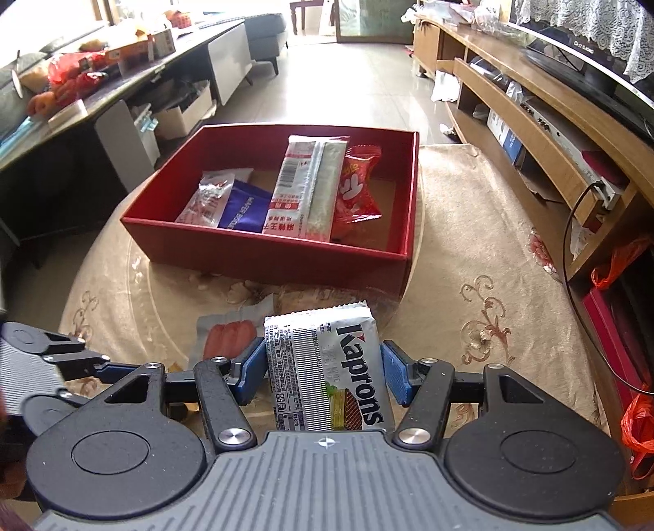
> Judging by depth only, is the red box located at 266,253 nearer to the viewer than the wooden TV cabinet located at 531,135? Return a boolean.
true
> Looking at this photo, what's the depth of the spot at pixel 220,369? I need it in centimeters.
9.5
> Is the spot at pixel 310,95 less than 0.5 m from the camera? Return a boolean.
false
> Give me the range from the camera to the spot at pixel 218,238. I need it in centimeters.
23.6
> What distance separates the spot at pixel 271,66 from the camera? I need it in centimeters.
158.2
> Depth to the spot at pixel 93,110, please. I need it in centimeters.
36.4
